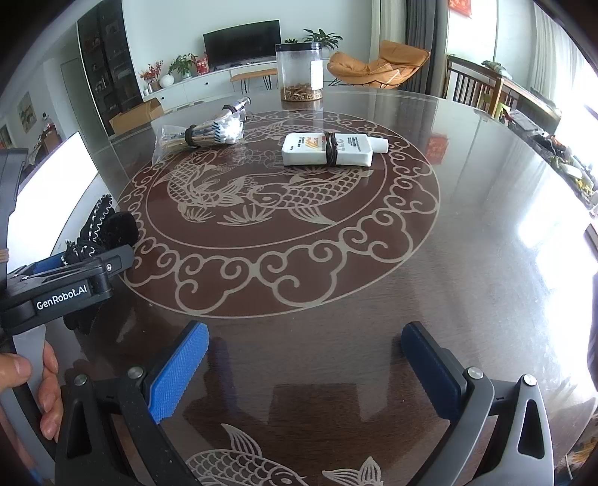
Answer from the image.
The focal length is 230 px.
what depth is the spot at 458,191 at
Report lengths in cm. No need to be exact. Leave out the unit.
19

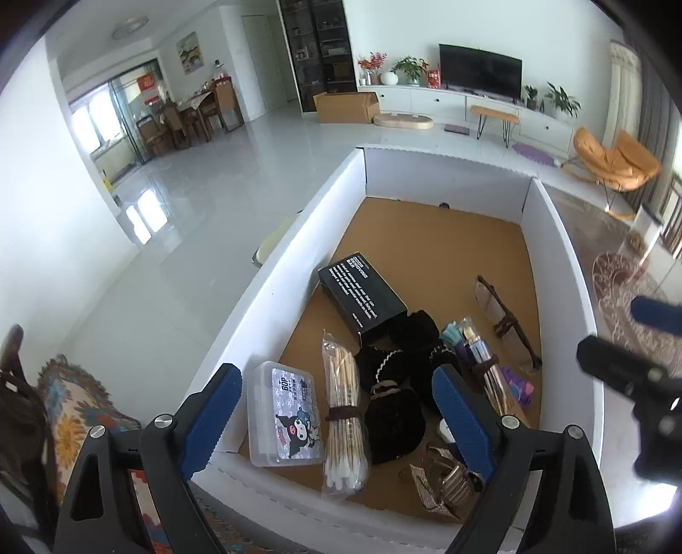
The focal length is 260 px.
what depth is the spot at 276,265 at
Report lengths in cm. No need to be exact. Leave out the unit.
24

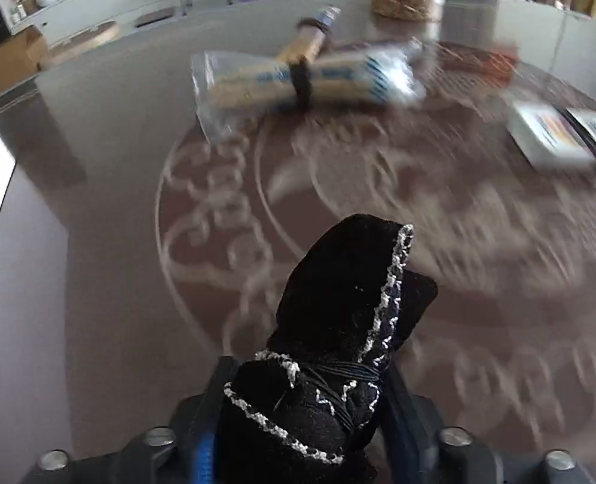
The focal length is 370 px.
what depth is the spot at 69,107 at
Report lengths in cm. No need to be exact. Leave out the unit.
29

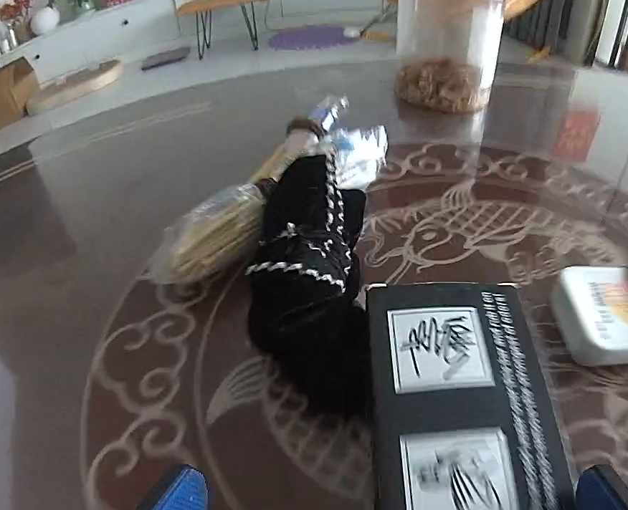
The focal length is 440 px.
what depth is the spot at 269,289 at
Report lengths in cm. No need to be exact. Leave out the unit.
15

